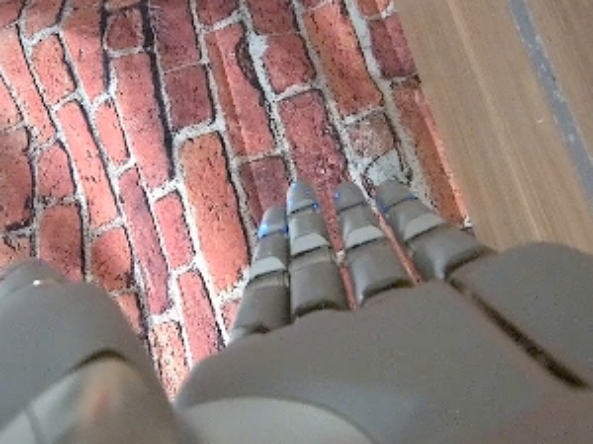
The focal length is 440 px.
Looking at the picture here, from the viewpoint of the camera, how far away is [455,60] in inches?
16.76

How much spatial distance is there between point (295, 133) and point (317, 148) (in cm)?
3.3

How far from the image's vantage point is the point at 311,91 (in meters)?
0.558

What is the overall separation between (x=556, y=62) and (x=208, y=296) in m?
0.393

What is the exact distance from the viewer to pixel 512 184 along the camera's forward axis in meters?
0.389

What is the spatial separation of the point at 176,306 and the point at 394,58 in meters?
0.410

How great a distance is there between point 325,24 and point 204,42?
0.167m

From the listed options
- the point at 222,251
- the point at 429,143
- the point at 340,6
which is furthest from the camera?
the point at 340,6

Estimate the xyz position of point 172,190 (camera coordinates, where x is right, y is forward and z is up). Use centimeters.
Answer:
(-15.8, 53.7, 3.7)

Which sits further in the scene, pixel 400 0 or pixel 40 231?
pixel 40 231

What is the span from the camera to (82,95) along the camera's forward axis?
2.000 ft

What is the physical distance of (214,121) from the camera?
0.556 metres

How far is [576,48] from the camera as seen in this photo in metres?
0.252

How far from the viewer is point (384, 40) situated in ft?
1.942

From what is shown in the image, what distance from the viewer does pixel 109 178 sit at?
24.09 inches

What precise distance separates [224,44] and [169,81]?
90 millimetres

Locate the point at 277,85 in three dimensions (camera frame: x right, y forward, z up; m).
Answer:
(-0.027, 0.564, 0.162)

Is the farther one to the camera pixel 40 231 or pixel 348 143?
pixel 40 231

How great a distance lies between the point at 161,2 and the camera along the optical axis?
25.11 inches

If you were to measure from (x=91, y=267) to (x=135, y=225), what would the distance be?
85 mm

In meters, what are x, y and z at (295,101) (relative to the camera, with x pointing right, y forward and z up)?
(-0.004, 0.557, 0.141)

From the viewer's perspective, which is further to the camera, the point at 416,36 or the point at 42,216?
the point at 42,216

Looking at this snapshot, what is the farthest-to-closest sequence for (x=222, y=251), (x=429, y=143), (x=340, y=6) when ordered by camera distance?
(x=340, y=6), (x=429, y=143), (x=222, y=251)
